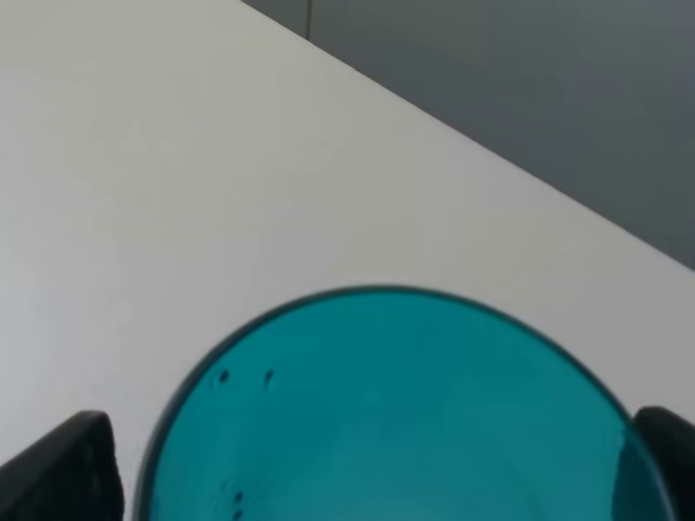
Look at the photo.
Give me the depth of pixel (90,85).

The depth of pixel (90,85) is 11.5 in.

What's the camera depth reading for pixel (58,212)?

The scene depth at pixel (58,212) is 9.4 in.

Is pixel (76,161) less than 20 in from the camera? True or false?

True.

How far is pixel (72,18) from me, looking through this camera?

Pixel (72,18) is at a depth of 12.8 in.

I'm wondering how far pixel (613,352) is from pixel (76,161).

Pixel (76,161) and pixel (613,352) sit about 8.3 in from each other.

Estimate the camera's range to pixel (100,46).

As far as I can tell, pixel (100,46) is 12.3 in from the camera.

